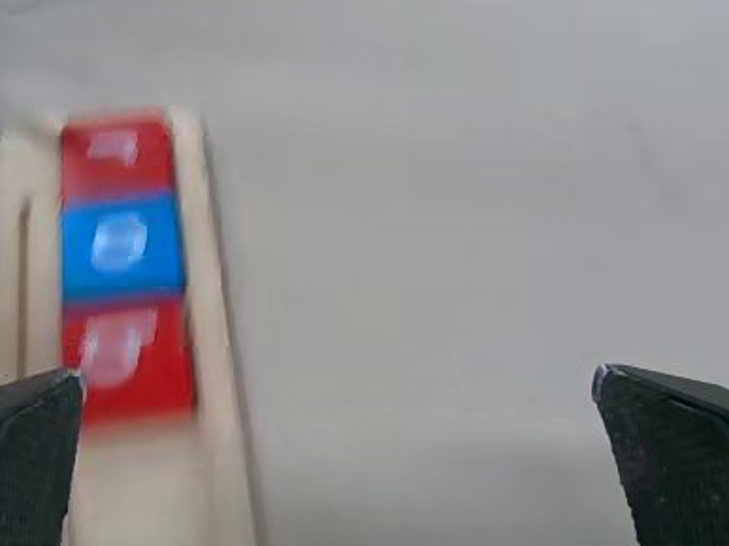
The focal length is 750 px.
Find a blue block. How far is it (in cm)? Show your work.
Position in the image: (121, 249)
Endpoints: (62, 254), (180, 241)
Size in pixels = √((180 - 62)² + (254 - 241)²) = 119 px
True size ≈ 3.1 cm
Depth = focal length × true size / size in pixels = 750 × 3.1 / 119 = 19.5 cm
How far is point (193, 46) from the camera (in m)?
0.25
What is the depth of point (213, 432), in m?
0.18
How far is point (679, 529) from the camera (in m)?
0.08
